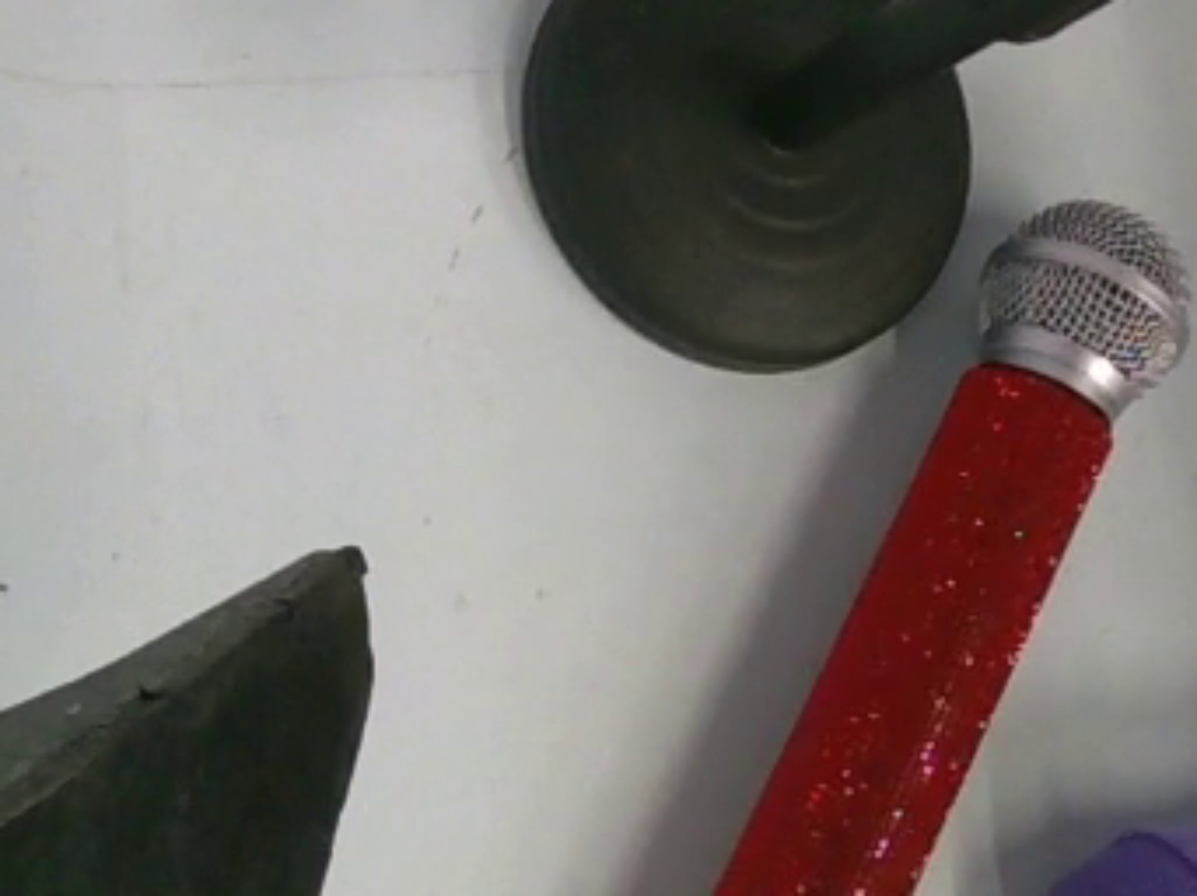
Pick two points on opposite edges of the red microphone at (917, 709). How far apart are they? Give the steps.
Real size ≈ 3.6 cm
Edge pixels: (827, 666), (979, 739)
Size in pixels = √((979 − 827)² + (739 − 666)²) = 169 px
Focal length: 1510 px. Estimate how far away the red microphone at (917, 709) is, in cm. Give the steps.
Distance from the camera = focal length × real size ÷ size in pixels = 1510 × 3.6 ÷ 169 = 32.2 cm
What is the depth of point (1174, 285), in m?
0.350
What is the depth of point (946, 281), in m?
0.377
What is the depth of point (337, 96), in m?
0.314
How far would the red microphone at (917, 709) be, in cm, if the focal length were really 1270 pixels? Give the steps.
Distance from the camera = focal length × real size ÷ size in pixels = 1270 × 3.6 ÷ 169 = 27.1 cm
